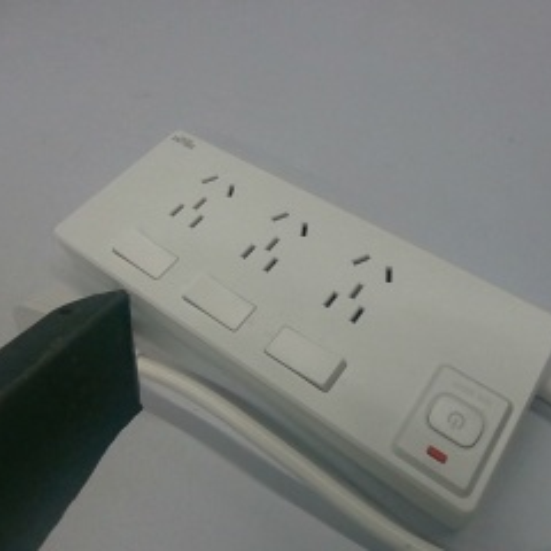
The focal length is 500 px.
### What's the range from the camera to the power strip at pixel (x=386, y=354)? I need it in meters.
0.188 m

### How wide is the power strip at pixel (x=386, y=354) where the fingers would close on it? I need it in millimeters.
91 mm

